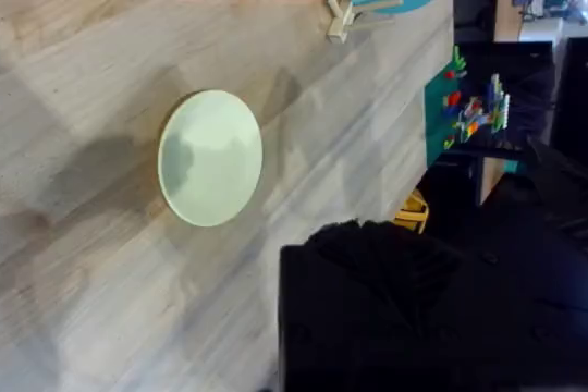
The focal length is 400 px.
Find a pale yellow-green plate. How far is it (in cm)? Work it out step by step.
Location: (211, 150)
Edge pixels: (210, 90), (210, 225)
Apparent size = 225 - 90 = 135 px
Actual size ≈ 11.4 cm
Depth = focal length × actual size / apparent size = 400 × 11.4 / 135 = 33.8 cm
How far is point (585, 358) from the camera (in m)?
0.10
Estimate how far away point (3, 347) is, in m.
0.24
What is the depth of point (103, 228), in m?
0.28
